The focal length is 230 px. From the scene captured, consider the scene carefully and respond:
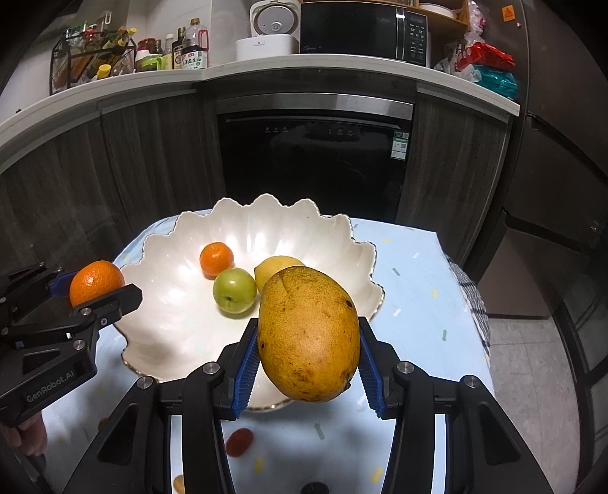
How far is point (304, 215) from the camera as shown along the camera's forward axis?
317 millimetres

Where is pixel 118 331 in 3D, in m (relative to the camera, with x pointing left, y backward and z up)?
(0.175, -0.158, -0.065)

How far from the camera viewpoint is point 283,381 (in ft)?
0.28

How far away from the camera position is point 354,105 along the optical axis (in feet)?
1.73

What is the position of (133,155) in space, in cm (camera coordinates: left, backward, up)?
(39.6, -38.4, 24.0)

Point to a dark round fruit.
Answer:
[314,487]

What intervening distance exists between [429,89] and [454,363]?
2.109 feet

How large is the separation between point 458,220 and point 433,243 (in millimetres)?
470

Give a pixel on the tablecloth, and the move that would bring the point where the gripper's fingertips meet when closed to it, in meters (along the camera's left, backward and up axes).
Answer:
(414,288), offset (-0.138, -0.154, 0.001)

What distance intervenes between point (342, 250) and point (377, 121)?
1.590ft

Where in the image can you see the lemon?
(275, 268)

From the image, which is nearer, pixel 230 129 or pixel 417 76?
pixel 417 76

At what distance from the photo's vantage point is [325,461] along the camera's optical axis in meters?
0.14

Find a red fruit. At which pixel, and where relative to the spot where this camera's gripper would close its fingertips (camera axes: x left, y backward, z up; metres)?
(239,442), offset (0.056, -0.012, -0.109)

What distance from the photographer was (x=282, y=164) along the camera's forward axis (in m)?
0.69

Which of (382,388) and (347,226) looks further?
(347,226)

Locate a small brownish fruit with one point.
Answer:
[179,483]

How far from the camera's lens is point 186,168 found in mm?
595

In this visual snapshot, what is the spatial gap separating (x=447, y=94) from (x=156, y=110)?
29.99 inches

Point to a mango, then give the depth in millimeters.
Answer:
[309,334], 90 millimeters

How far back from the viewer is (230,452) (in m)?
0.14

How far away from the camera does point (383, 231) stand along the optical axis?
0.38 metres

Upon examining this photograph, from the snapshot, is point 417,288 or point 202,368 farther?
point 417,288
